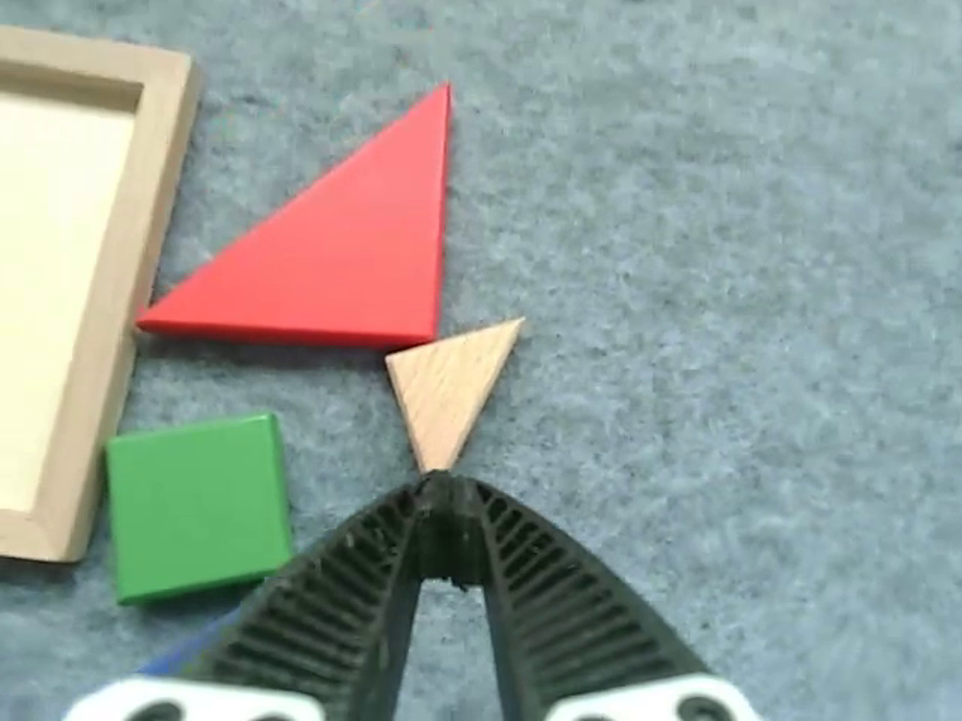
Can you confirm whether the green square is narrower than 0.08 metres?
Yes
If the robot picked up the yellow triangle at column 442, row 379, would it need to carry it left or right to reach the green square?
left
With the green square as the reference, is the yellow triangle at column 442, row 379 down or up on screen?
up
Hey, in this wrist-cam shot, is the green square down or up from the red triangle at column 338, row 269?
down
